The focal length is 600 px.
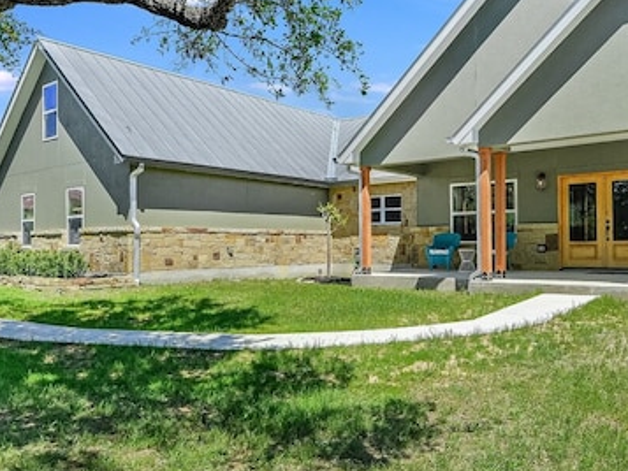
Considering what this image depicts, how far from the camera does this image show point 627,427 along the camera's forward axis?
4.39 m

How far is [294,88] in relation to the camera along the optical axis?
858 centimetres

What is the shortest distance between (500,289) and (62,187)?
546 inches

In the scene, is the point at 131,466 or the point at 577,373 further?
the point at 577,373

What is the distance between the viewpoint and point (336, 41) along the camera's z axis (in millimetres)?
8154

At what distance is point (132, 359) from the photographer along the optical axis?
7.65 metres

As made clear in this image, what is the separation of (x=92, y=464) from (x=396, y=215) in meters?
15.2

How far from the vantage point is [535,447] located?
13.6 feet

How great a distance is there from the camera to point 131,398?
19.9 feet

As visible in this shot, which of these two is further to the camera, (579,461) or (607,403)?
(607,403)

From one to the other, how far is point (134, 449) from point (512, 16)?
12529 mm

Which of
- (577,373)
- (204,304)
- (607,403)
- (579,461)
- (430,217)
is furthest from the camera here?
(430,217)

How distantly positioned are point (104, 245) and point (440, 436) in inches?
580

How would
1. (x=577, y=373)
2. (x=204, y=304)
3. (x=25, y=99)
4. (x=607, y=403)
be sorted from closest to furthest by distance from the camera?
(x=607, y=403)
(x=577, y=373)
(x=204, y=304)
(x=25, y=99)

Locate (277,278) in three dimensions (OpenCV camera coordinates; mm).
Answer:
(-1095, 1395, 19697)

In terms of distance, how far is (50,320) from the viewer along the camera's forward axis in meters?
10.9

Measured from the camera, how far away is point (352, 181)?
21.4 metres

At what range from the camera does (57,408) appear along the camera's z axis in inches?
231

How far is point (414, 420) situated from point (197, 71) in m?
6.30

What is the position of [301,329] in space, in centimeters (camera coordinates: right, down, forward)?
(-15, 143, 922)

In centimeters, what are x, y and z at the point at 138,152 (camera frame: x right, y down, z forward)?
(-456, -220, 1701)

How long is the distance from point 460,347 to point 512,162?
9.09m

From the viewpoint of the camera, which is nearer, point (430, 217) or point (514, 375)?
point (514, 375)
